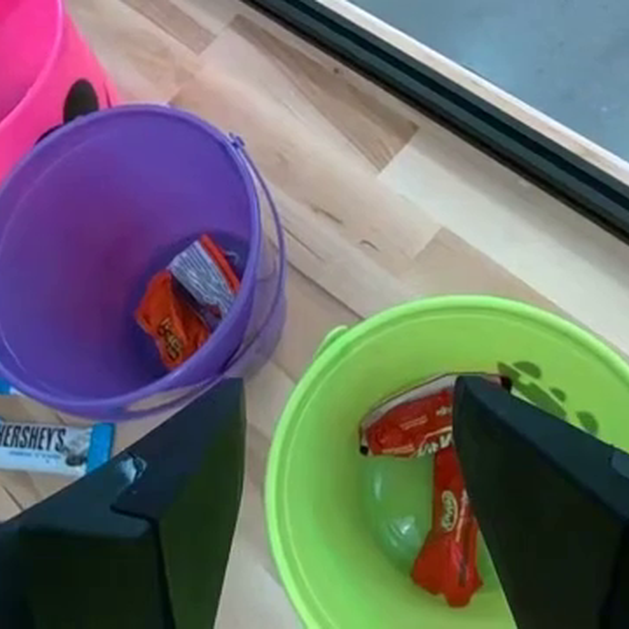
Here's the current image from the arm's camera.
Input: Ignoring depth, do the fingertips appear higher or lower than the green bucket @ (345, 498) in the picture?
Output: higher
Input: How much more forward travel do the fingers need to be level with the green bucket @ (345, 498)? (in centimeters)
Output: 14.3cm
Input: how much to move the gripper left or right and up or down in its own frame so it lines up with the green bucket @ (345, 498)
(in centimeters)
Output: right 0.8cm and down 13.5cm
